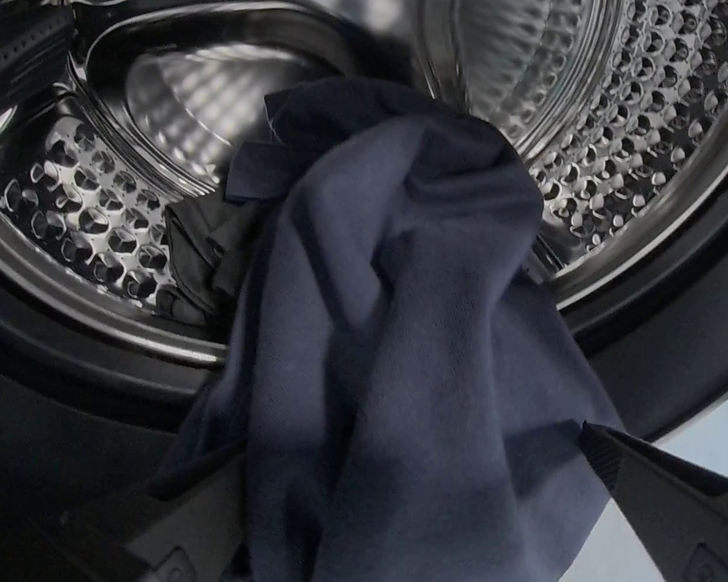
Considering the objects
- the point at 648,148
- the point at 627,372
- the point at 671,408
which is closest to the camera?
the point at 671,408

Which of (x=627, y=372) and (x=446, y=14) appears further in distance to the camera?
(x=446, y=14)

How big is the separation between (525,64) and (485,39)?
6.2 cm

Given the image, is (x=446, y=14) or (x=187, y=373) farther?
(x=446, y=14)

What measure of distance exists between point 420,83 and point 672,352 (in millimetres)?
259

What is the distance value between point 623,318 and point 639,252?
35 millimetres

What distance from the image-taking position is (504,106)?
254 millimetres

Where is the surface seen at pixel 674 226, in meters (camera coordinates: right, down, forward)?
(0.139, -0.029, 0.089)

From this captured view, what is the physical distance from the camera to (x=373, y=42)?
0.620 feet

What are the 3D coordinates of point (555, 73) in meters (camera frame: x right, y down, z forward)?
(0.182, -0.223, 0.218)

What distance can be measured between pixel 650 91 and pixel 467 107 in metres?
0.169

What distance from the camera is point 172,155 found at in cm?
25.4

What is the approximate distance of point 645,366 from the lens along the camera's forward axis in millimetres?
92

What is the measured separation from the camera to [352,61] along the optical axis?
7.94 inches

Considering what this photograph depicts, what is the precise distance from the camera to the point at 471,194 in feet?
0.341

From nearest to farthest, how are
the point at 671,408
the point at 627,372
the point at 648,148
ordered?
1. the point at 671,408
2. the point at 627,372
3. the point at 648,148

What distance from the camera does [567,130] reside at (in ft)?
0.767

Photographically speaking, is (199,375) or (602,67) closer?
(199,375)

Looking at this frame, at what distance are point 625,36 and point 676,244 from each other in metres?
0.228

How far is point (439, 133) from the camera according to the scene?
10.6 centimetres

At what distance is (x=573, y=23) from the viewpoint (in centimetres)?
17.3

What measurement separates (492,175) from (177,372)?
13.7 centimetres

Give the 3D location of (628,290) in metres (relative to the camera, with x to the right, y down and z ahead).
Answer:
(0.123, 0.001, 0.107)
